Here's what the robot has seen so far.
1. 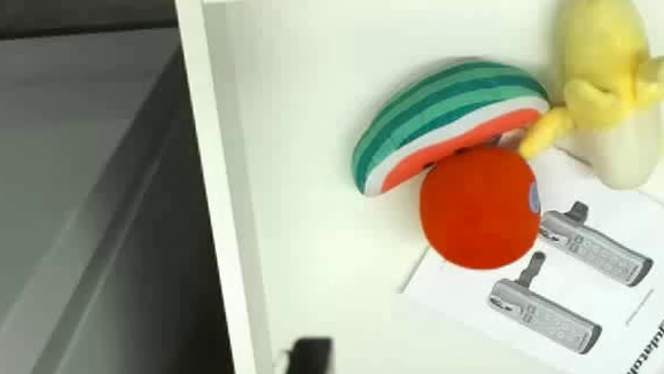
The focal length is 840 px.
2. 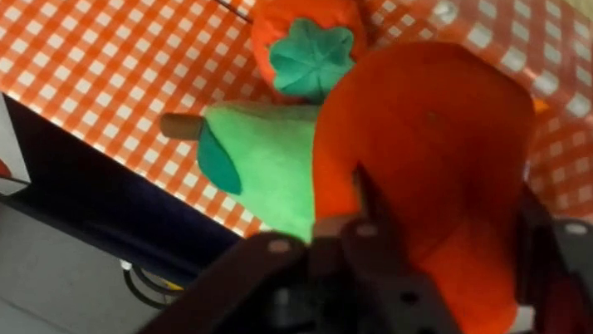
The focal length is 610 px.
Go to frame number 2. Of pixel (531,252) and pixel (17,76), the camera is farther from pixel (17,76).
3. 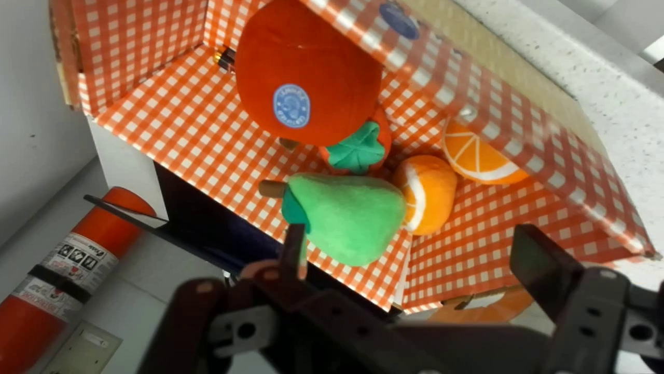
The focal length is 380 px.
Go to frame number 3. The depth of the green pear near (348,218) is 25 cm.
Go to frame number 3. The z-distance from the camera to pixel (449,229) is 30 cm.
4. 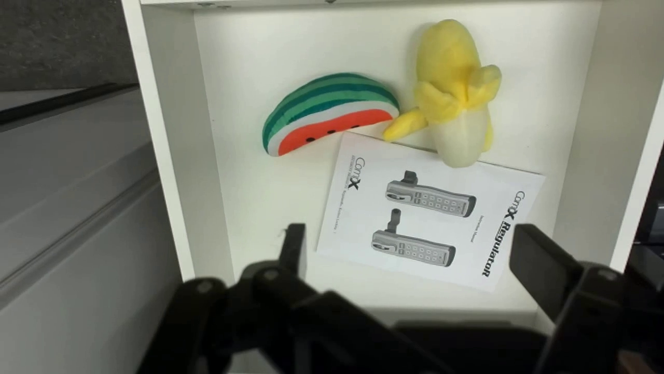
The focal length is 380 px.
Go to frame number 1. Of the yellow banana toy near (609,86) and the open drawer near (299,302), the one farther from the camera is the open drawer.
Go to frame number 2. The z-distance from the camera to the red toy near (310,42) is 27 cm.
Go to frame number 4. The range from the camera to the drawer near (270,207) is 43 cm.
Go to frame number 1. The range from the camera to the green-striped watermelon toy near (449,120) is 51 cm.
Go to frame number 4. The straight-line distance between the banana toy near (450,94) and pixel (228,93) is 21 cm.
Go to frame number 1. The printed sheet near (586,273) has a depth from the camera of 61 cm.
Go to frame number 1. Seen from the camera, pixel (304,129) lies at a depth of 57 cm.
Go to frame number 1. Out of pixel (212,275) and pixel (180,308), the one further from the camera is pixel (212,275).
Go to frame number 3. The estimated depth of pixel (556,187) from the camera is 15 cm.
